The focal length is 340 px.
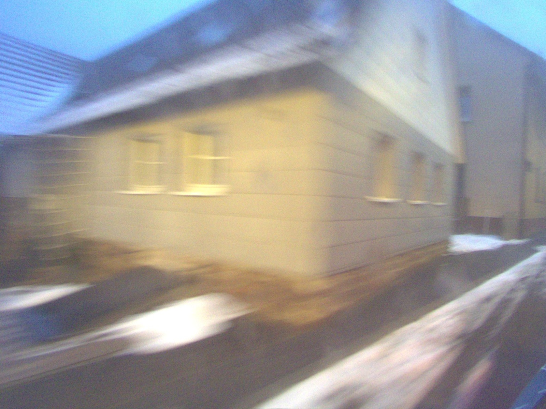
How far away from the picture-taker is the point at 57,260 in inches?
263

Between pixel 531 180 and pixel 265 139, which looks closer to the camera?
pixel 265 139

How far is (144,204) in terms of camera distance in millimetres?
5696

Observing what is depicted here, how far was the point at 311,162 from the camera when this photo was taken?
364 centimetres

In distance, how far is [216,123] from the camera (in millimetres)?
4710

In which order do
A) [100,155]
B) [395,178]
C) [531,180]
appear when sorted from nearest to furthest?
[395,178] < [100,155] < [531,180]

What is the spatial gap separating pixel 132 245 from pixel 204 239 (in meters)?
1.91

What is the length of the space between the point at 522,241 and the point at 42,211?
14.1 meters

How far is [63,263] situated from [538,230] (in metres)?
18.8

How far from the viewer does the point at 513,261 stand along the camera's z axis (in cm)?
772

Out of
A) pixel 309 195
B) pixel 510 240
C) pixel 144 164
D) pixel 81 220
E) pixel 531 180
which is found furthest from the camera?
pixel 531 180

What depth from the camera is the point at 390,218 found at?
524 cm

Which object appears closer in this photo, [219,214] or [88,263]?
[219,214]

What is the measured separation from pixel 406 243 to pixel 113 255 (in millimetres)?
5263

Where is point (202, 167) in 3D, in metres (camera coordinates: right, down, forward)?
(-1.07, -0.55, 5.20)

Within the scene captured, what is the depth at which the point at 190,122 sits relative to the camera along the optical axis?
4.96 meters

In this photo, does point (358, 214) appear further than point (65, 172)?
No

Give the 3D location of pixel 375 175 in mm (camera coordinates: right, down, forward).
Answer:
(1440, -389, 4704)

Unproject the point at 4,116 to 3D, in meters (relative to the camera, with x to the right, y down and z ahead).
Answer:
(-8.60, -2.73, 11.01)

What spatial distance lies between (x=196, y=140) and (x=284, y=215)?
212 centimetres

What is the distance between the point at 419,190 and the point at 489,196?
28.2 ft

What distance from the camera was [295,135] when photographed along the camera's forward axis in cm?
377

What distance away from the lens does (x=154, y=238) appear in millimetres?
5471
